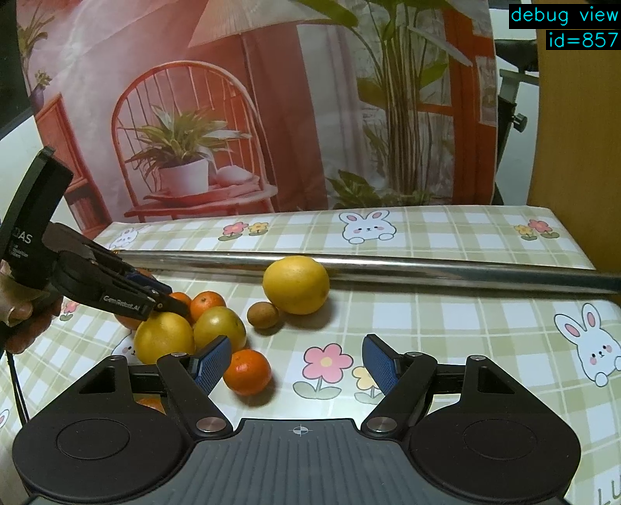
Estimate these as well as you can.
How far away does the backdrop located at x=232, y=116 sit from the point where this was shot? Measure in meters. 0.530m
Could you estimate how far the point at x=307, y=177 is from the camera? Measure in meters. 0.606m
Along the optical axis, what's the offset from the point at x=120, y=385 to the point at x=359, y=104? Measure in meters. 0.415m
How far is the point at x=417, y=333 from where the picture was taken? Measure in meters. 0.231m
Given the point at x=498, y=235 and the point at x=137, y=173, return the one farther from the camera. the point at x=137, y=173
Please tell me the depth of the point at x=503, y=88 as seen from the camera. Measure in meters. 0.522m
